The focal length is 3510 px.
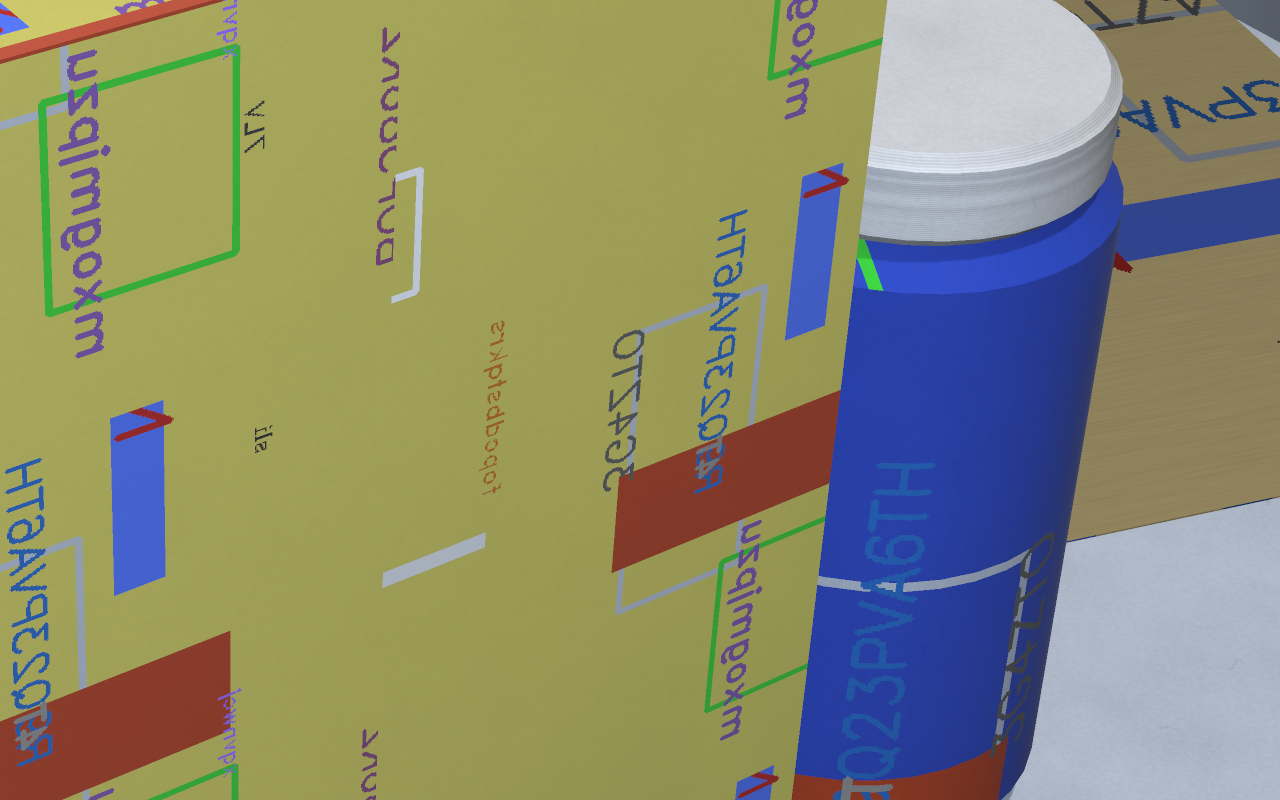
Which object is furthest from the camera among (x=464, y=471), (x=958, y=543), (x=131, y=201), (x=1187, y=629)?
(x=1187, y=629)

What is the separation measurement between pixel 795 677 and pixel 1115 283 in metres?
0.25

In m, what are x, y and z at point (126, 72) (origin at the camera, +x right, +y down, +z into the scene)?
(-0.051, -0.033, 0.348)

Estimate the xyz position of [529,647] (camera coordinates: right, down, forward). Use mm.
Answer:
(-14, 31, 432)

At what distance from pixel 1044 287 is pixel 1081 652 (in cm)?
12.3

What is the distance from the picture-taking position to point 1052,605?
54.8 centimetres

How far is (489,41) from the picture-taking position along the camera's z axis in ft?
1.24

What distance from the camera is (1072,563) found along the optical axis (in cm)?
62.3

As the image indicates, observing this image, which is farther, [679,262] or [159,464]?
[679,262]

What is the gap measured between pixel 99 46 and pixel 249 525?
0.07 m

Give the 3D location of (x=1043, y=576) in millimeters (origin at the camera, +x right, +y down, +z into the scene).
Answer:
(62, 27, 536)

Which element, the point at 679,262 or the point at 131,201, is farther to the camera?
the point at 679,262

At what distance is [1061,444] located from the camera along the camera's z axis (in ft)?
1.71

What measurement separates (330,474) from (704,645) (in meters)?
0.08

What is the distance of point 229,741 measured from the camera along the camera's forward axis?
1.333 feet

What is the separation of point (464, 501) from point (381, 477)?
0.01 m

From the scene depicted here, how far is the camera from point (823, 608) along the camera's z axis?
52.1 cm

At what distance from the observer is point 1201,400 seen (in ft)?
2.19

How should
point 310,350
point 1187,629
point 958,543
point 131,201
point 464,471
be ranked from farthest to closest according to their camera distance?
point 1187,629
point 958,543
point 464,471
point 310,350
point 131,201

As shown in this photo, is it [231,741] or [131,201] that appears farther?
[231,741]

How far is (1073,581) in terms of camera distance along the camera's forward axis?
2.030ft

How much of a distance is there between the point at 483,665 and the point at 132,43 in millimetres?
111

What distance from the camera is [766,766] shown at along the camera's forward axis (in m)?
0.48
